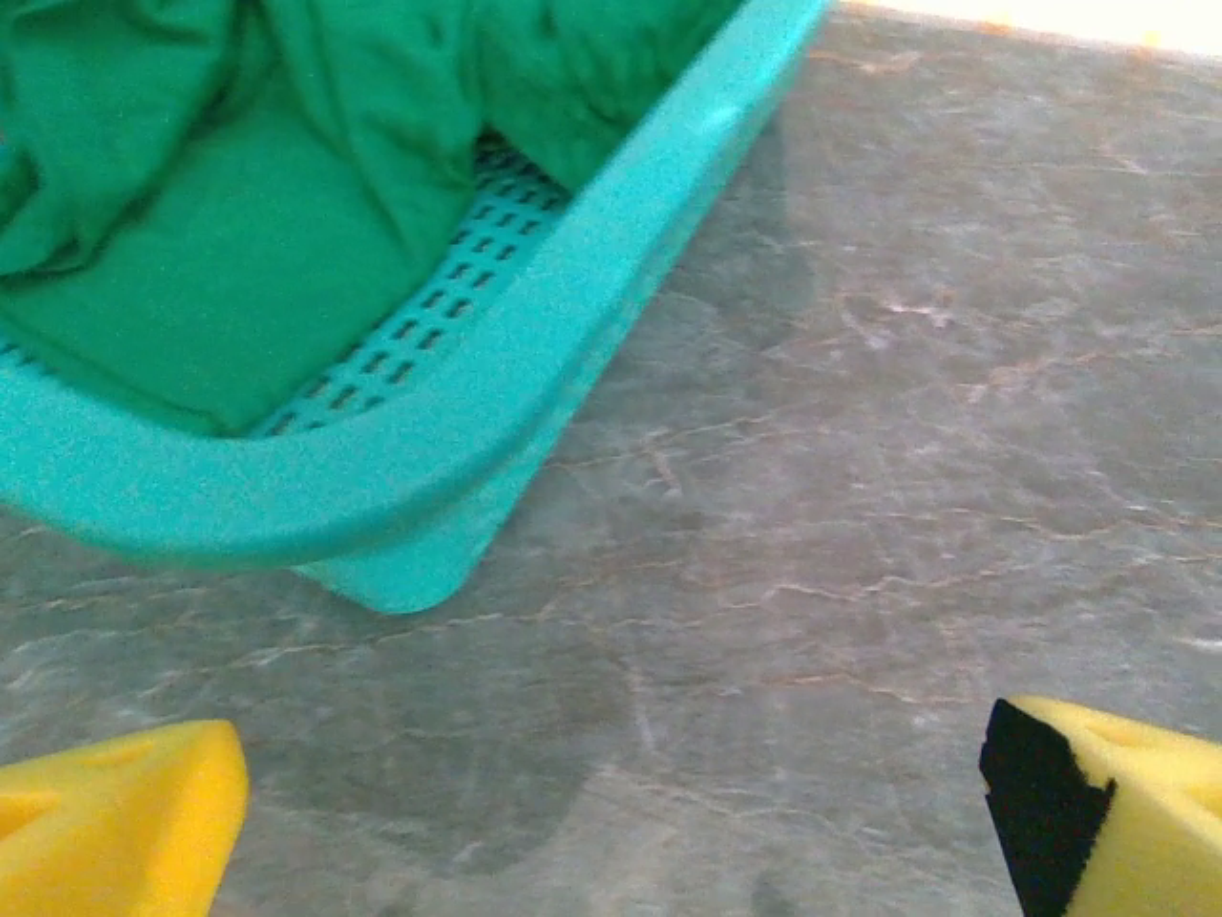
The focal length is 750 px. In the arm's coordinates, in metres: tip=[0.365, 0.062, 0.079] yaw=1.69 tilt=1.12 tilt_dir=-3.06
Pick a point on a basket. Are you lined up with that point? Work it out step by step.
Basket: at (575, 325)
Where the gripper would land if it went straight down: (592, 850)
Gap right in the image ≈ -0.006 m
Gap up in the image ≈ 0.033 m
Image right, in the arm's axes = (cos(yaw), sin(yaw)) = (cos(1.69), sin(1.69)) = (-0.119, 0.993)
Image up, in the arm's axes = (-sin(yaw), cos(yaw)) = (-0.993, -0.119)
Move = gap right · image right + gap up · image up = -0.006 · (-0.119, 0.993) + 0.033 · (-0.993, -0.119) = (-0.032, -0.010) m
Goal = tip + move = (0.365, 0.062) + (-0.032, -0.010) = (0.333, 0.052) m
Length of the move = √((-0.032)² + (-0.010)²) = 0.034 m
Lined up (within 0.02 m)? 0.034 ≥ 0.02, so no
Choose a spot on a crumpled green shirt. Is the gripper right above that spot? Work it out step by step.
Crumpled green shirt: at (210, 249)
Where the gripper would land if it went straight down: (592, 850)
Gap right in the image ≈ -0.125 m
Gap up in the image ≈ 0.168 m
Image right, in the arm's axes = (cos(yaw), sin(yaw)) = (cos(1.69), sin(1.69)) = (-0.119, 0.993)
Image up, in the arm's axes = (-sin(yaw), cos(yaw)) = (-0.993, -0.119)
Move = gap right · image right + gap up · image up = -0.125 · (-0.119, 0.993) + 0.168 · (-0.993, -0.119) = (-0.152, -0.144) m
Goal = tip + move = (0.365, 0.062) + (-0.152, -0.144) = (0.213, -0.082) m
Length of the move = √((-0.152)² + (-0.144)²) = 0.209 m
Lined up (within 0.02 m)? 0.209 ≥ 0.02, so no
